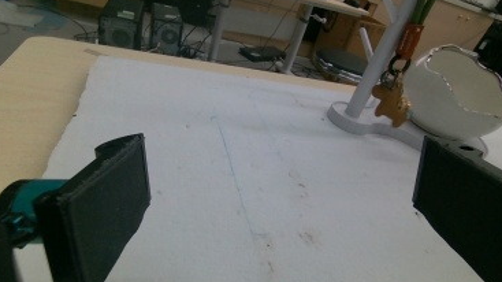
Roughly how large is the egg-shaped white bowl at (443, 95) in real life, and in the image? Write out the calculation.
Physical span ≈ 12.4 cm
Opposite edges: (417, 60), (489, 132)
Span in pixels = √((489 − 417)² + (132 − 60)²) = 102 px
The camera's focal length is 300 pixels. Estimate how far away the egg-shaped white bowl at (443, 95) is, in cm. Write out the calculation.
Distance from the camera = focal length × physical span / span in pixels = 300 × 12.4 / 102 = 36.5 cm
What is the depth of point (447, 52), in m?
0.408
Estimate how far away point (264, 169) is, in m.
0.265
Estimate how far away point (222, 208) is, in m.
0.214
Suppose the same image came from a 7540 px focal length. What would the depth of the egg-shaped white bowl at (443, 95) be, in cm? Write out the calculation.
Distance from the camera = focal length × physical span / span in pixels = 7540 × 12.4 / 102 = 916.6 cm
